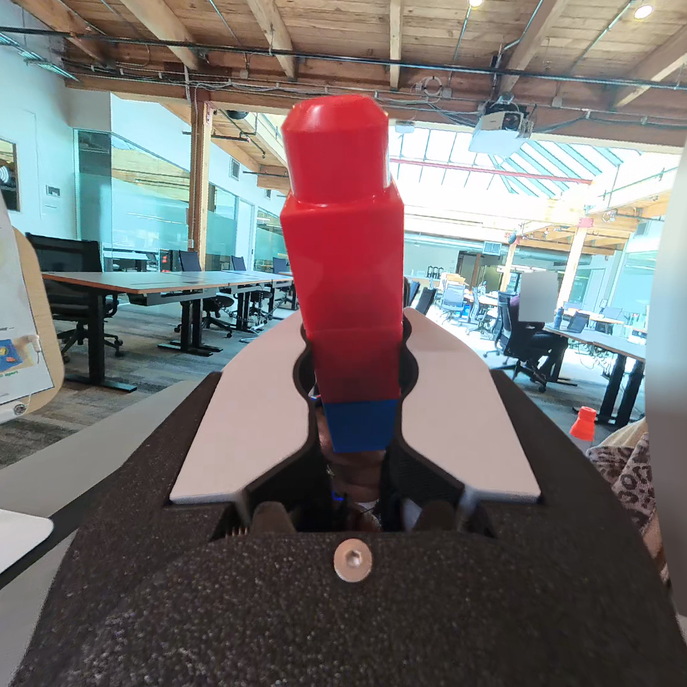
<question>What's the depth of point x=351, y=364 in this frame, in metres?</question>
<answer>0.12 meters</answer>
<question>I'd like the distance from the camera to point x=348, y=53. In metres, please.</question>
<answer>3.63 meters</answer>
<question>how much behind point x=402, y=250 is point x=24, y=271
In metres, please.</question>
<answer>0.33 meters</answer>
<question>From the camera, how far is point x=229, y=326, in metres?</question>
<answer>4.20 meters</answer>
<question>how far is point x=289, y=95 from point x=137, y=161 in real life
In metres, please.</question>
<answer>2.68 meters</answer>
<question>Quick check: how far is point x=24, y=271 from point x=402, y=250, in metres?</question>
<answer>0.53 meters</answer>
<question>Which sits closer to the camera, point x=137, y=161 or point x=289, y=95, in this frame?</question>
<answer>point x=289, y=95</answer>
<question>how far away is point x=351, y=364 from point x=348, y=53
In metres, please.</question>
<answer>4.85 meters</answer>
